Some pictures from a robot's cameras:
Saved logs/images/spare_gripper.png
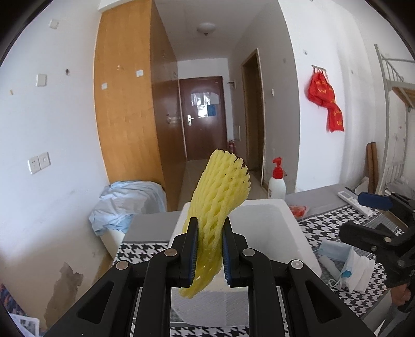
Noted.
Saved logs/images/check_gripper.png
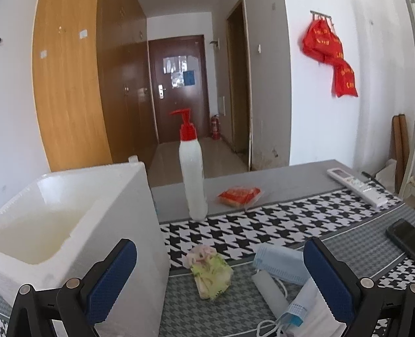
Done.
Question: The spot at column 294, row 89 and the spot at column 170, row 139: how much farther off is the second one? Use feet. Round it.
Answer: 9 feet

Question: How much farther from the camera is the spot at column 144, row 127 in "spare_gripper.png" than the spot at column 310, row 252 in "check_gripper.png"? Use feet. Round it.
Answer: 4 feet

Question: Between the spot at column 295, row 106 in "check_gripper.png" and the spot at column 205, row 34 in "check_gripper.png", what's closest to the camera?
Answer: the spot at column 295, row 106 in "check_gripper.png"

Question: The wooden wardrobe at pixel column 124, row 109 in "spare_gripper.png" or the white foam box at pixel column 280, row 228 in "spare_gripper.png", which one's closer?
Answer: the white foam box

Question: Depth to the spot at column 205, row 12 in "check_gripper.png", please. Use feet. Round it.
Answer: 10 feet

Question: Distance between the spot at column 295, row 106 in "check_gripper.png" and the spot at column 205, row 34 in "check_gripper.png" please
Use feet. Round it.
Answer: 10 feet

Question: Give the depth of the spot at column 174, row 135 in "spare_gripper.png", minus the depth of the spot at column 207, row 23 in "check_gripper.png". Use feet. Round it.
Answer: -3 feet

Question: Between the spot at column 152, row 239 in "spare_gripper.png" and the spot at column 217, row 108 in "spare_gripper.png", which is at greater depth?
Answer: the spot at column 217, row 108 in "spare_gripper.png"

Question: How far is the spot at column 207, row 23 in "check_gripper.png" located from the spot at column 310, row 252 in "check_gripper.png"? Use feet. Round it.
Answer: 13 feet

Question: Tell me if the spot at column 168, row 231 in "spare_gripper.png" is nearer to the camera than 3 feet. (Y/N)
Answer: Y

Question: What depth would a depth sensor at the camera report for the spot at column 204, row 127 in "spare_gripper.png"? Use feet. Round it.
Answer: 12 feet

